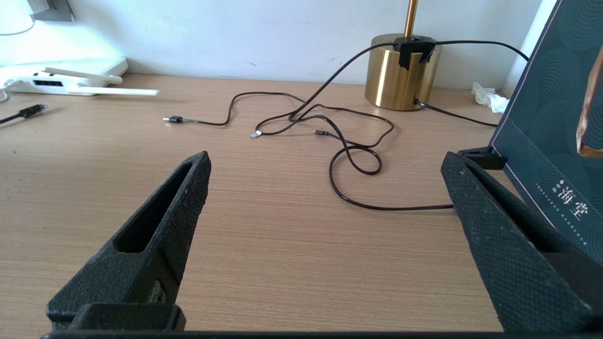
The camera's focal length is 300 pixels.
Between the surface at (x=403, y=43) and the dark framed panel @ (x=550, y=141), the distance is 243mm.
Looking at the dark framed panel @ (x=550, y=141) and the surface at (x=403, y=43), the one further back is the surface at (x=403, y=43).
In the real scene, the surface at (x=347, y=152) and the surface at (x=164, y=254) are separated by 370mm, point to point.
